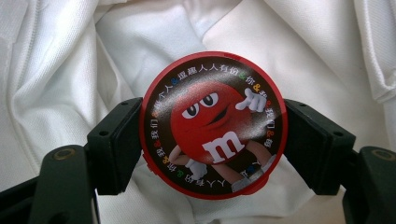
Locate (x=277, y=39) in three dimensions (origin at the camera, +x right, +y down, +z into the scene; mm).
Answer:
(61, -56, 155)

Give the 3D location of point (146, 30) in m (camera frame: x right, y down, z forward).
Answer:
(-0.042, -0.066, 0.165)

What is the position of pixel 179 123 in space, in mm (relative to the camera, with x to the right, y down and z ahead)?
(-7, 4, 76)

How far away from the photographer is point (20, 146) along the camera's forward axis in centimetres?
10.8

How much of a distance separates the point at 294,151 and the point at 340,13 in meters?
0.10

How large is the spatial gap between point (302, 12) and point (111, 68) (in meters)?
0.14

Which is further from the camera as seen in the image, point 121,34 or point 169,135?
point 121,34

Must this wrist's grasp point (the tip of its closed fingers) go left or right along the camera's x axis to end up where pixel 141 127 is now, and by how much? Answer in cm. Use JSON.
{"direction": "left", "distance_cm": 3.2}

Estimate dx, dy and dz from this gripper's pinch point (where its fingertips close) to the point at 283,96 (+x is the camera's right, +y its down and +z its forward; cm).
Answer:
(5.4, -1.4, 4.0)

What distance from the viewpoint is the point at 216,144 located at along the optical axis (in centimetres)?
7.6

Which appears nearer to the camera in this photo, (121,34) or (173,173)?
(173,173)

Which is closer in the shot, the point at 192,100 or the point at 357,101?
the point at 192,100

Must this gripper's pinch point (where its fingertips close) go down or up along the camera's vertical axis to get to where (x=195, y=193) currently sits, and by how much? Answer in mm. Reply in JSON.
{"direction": "down", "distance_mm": 29}

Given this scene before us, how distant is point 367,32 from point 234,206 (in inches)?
4.81

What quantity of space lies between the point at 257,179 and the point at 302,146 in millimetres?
21

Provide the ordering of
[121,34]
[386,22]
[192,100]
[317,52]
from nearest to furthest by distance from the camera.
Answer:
[192,100] → [386,22] → [317,52] → [121,34]

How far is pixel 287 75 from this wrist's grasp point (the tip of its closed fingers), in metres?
0.08

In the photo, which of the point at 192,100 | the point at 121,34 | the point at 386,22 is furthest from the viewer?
the point at 121,34

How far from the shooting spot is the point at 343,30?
12.4 centimetres

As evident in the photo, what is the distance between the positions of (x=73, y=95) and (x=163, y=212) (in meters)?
0.09

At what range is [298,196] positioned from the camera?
0.451 feet

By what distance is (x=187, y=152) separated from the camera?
76 mm

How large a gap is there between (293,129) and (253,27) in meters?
0.11

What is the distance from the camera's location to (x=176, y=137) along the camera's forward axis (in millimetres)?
76

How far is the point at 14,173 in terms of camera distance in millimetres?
100

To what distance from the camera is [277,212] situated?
0.14m

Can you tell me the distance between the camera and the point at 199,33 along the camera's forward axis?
0.17m
